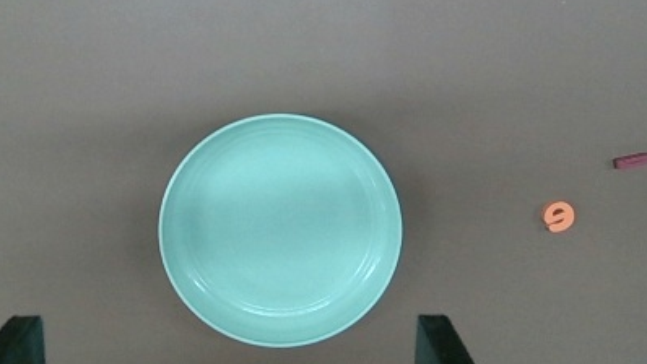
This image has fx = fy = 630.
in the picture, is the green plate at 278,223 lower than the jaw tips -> no
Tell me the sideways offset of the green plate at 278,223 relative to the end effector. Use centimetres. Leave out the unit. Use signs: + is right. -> 1.6
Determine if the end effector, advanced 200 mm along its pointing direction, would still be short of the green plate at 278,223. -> yes
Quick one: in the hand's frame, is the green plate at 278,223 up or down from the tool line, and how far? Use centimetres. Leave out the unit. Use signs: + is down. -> 8.1
